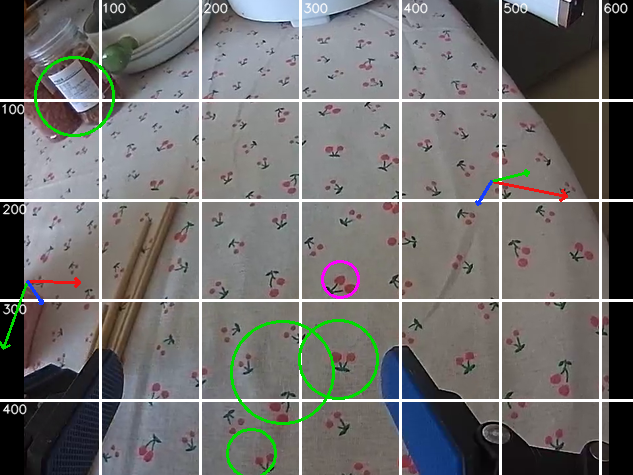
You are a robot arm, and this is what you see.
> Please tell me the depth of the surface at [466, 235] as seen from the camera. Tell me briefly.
Looks like 24 centimeters.
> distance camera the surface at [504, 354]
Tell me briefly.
Looks like 19 centimeters.
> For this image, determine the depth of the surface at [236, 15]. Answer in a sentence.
That's 44 centimeters.
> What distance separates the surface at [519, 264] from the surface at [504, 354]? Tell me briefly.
~5 centimeters
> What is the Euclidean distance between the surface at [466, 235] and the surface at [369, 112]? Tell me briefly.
Straight line: 13 centimeters.
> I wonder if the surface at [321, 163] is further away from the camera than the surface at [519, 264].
yes
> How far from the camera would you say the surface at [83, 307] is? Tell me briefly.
Maybe 27 centimeters.
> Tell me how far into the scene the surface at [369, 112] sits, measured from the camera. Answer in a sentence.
It's roughly 31 centimeters from the lens.
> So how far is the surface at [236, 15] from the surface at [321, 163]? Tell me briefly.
About 29 centimeters.
